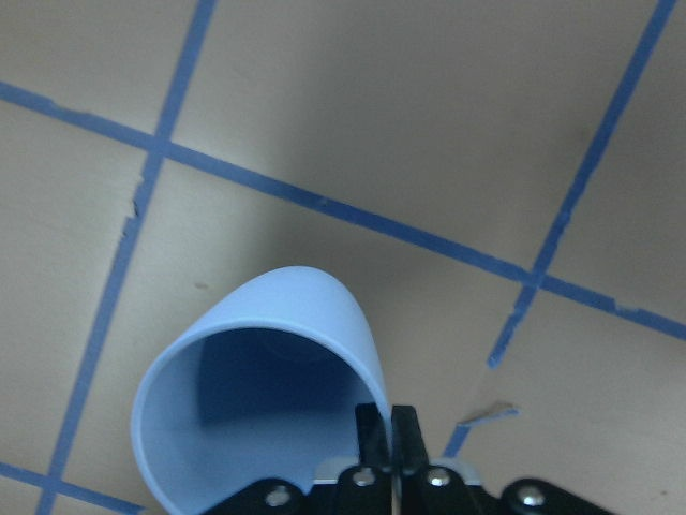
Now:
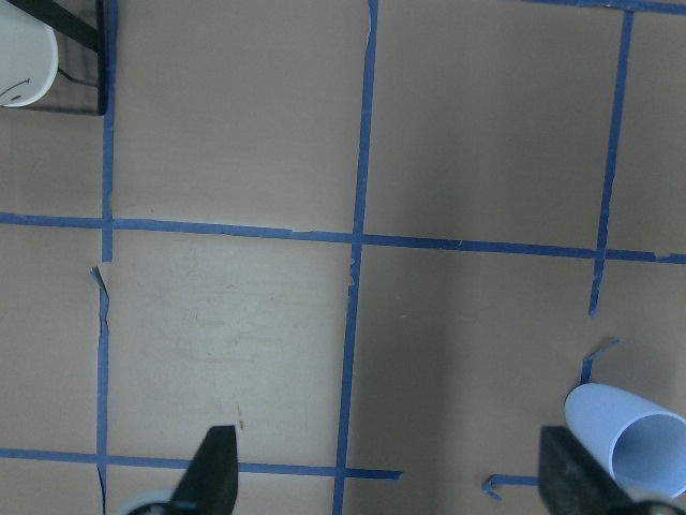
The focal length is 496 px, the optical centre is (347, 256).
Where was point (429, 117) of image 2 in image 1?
out of view
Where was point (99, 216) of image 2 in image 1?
out of view
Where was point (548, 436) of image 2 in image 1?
on the gripper
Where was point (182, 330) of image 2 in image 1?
out of view
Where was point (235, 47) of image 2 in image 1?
out of view
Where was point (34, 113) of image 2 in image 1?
out of view
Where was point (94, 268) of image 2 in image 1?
out of view
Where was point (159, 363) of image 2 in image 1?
out of view
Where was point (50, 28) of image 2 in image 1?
out of view
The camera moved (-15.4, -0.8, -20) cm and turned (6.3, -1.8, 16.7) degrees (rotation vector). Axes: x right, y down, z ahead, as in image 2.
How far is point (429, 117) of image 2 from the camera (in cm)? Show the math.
In image 1: out of view, so can't triangulate
Depth by eye ≈ 47.3 cm
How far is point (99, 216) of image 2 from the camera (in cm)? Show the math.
In image 1: out of view, so can't triangulate
Depth by eye ≈ 47.5 cm
